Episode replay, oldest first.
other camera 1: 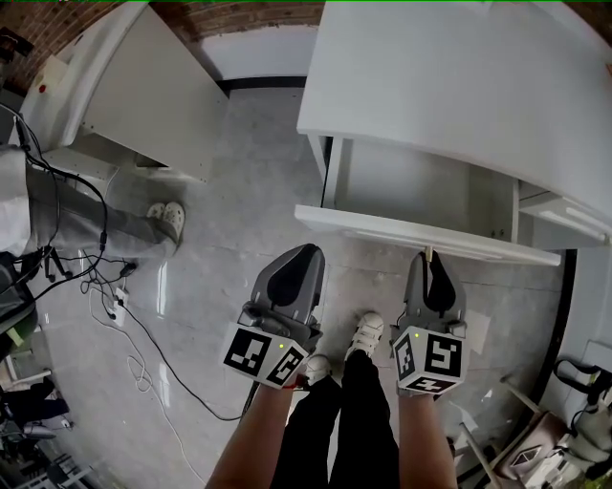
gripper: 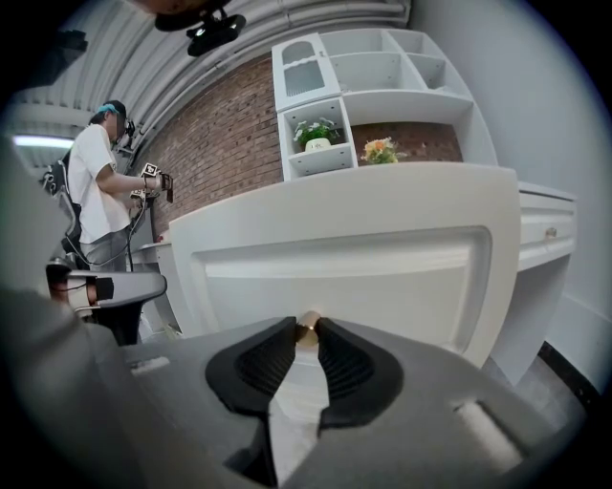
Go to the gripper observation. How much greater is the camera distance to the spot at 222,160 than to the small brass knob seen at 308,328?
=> The spot at 222,160 sits 88.8 centimeters further back.
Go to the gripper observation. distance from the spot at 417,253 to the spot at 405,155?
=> About 72.8 centimeters.
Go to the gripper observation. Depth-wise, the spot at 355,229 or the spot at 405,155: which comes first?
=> The spot at 355,229.
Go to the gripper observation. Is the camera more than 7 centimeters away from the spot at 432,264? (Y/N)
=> Y
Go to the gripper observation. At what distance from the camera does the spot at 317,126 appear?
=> Approximately 52.8 centimeters.
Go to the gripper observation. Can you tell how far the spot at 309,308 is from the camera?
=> Depth: 10.8 centimeters.
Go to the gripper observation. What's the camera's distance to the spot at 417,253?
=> About 9.0 centimeters from the camera.
